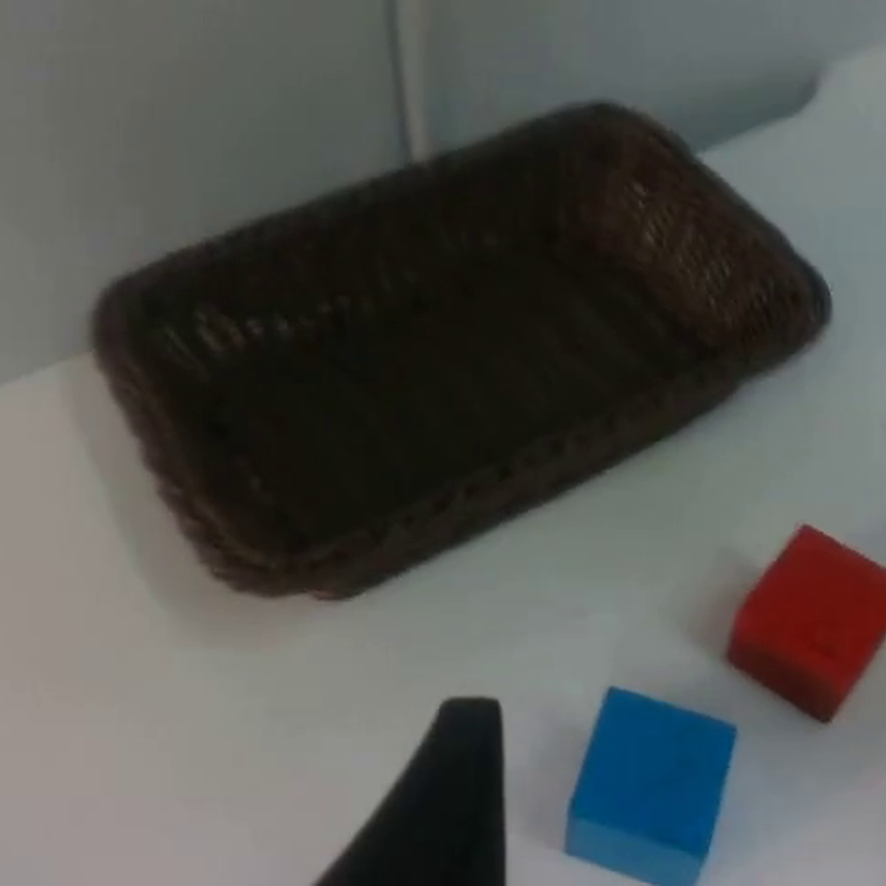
Q: What's the actual width across the red cube at pixel (820, 610)?
A: 4.9 cm
Q: Work out how far the blue cube at pixel (645, 807) is from the red cube at pixel (820, 610).
A: 10.4 cm
